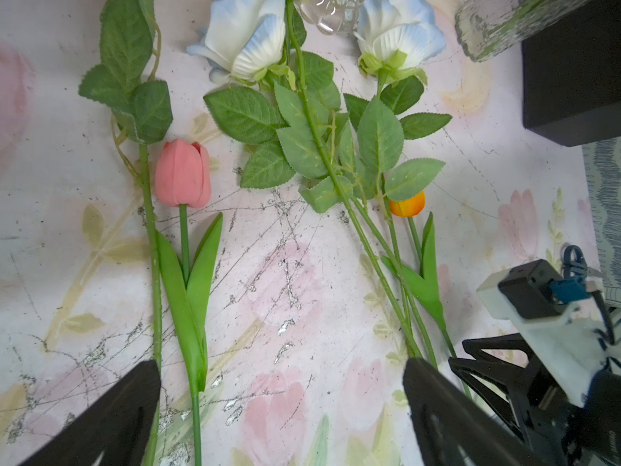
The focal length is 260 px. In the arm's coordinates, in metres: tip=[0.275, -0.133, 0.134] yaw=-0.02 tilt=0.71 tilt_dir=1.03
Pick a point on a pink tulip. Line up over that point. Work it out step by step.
Pink tulip: pixel (181, 177)
Spot straight below the gripper: (221, 315)
Gap right in the picture ≈ -0.034 m
Gap up in the picture ≈ 0.088 m
Picture right, in the arm's axes = (cos(yaw), sin(yaw)) = (cos(-0.02), sin(-0.02)) = (1.000, -0.020)
Picture up, in the arm's axes = (-sin(yaw), cos(yaw)) = (0.020, 1.000)
Move = gap right × picture right + gap up × picture up = -0.034 × (1.000, -0.020) + 0.088 × (0.020, 1.000) = (-0.032, 0.089) m
Target = tip + move = (0.275, -0.133) + (-0.032, 0.089) = (0.243, -0.044) m
Length of the move = √((-0.032)² + 0.089²) = 0.095 m
Lined up before the move (within 0.02 m)? 0.095 ≥ 0.02, so no
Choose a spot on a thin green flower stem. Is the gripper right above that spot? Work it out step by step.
Thin green flower stem: pixel (303, 89)
Spot straight below the gripper: (221, 315)
Gap right in the picture ≈ 0.058 m
Gap up in the picture ≈ 0.172 m
Picture right, in the arm's axes = (cos(yaw), sin(yaw)) = (cos(-0.02), sin(-0.02)) = (1.000, -0.020)
Picture up, in the arm's axes = (-sin(yaw), cos(yaw)) = (0.020, 1.000)
Move = gap right × picture right + gap up × picture up = 0.058 × (1.000, -0.020) + 0.172 × (0.020, 1.000) = (0.061, 0.171) m
Target = tip + move = (0.275, -0.133) + (0.061, 0.171) = (0.336, 0.038) m
Length of the move = √(0.061² + 0.171²) = 0.182 m
Lined up (within 0.02 m)? 0.182 ≥ 0.02, so no
